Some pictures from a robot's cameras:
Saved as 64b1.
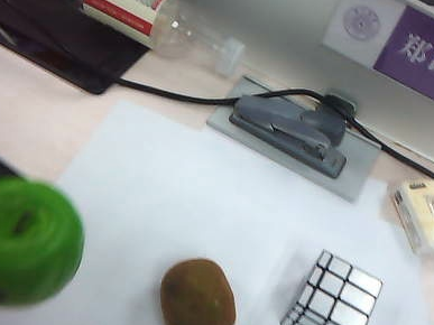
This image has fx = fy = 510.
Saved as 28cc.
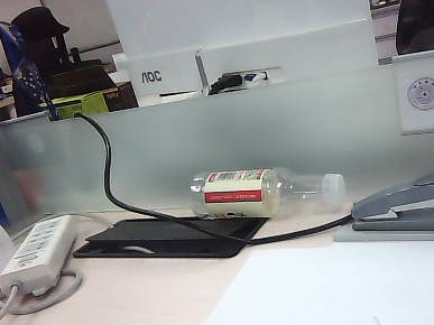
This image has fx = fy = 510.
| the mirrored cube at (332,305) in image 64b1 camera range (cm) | 39.8 |
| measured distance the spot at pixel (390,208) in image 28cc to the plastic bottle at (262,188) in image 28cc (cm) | 16.8 |
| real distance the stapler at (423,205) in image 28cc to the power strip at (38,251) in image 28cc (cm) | 46.8 |
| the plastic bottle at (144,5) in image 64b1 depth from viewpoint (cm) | 57.1 |
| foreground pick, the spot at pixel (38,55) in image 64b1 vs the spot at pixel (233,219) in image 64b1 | spot at pixel (233,219) in image 64b1 |
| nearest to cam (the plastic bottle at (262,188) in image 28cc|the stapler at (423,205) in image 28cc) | stapler |
